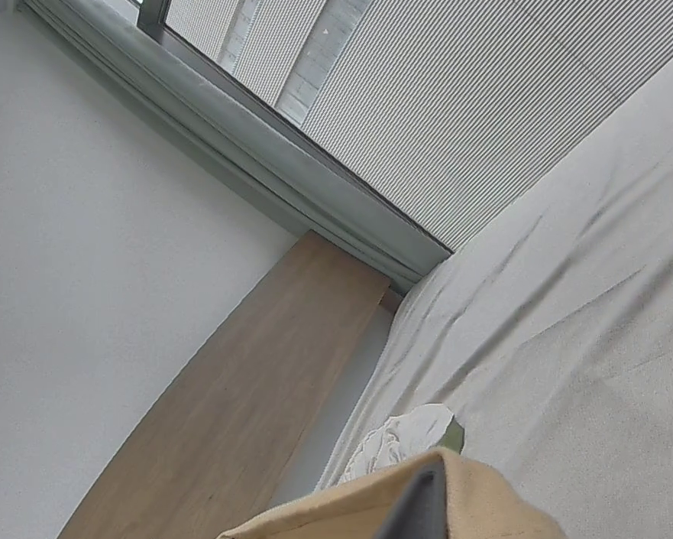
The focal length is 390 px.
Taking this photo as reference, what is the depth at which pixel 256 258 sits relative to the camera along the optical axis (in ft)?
5.000

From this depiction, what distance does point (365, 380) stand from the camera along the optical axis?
4.399ft

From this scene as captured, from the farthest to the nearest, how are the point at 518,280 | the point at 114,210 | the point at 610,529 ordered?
the point at 114,210 > the point at 518,280 > the point at 610,529

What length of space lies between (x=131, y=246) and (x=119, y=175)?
0.333 m

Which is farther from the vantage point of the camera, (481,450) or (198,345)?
(198,345)

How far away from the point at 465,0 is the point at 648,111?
0.648 meters

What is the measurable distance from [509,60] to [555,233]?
25.13 inches

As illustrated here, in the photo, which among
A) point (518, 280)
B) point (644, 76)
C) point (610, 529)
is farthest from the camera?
point (644, 76)

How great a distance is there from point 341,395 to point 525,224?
784mm

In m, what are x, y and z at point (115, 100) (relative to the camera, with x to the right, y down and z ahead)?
(-1.028, -0.726, 1.670)

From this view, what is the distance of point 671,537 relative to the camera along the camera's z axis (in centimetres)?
18.7

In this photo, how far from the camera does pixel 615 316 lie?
39.9 cm

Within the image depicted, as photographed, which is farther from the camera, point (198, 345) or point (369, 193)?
point (369, 193)

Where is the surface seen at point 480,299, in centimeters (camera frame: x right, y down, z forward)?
(31.8, 6.8, 84.3)

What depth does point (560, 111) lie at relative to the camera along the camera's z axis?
1.008m

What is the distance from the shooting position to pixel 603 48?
0.844 metres

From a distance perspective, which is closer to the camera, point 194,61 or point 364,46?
point 364,46

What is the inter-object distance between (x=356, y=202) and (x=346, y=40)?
56.2 centimetres

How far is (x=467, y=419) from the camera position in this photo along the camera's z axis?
0.580 metres

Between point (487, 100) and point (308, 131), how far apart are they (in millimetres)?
703

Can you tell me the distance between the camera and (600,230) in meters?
0.546

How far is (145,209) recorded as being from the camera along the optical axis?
144.2cm

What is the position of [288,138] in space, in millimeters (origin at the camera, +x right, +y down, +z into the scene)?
(-195, -489, 1495)
